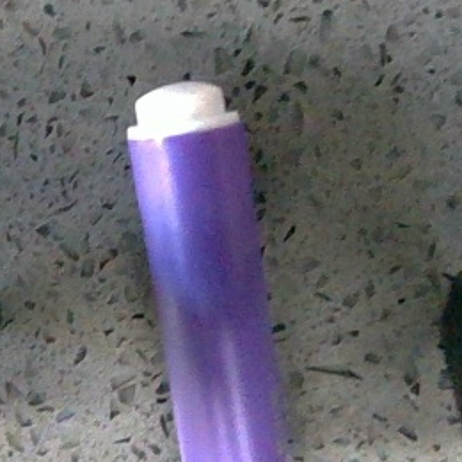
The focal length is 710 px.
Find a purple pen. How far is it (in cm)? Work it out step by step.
Pixel: (187, 141)
Opposite edges: (164, 337), (268, 321)
Apparent span = sqrt((268 - 164)**2 + (337 - 321)**2) = 105 px
Physical span ~ 1.4 cm
Depth = focal length * physical span / apparent span = 710 * 1.4 / 105 = 9.5 cm
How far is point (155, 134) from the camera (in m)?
0.091
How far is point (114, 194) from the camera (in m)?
0.102
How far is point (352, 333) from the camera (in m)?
0.103
